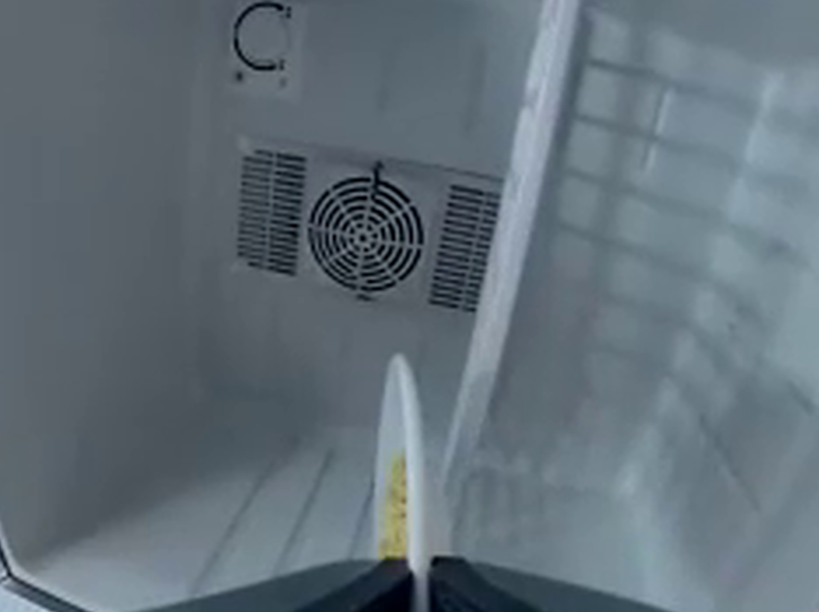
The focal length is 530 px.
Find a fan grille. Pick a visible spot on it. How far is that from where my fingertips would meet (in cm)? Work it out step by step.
Where the fingertips would meet: at (403, 561), depth ≈ 10.7 cm
Fan grille: at (369, 236), depth ≈ 35.2 cm
Forward = object depth - fingertip depth = 35.2 - 10.7 = 24.5 cm
Right of the fingertips ≈ -3.8 cm
Down from the fingertips ≈ -10.4 cm
Distance = √(forward² + right² + down²) = √(24.5² + (-3.8)² + (-10.4)²) = 26.9 cm
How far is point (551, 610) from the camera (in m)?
0.082
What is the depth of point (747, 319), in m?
0.301
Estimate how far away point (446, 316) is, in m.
0.384
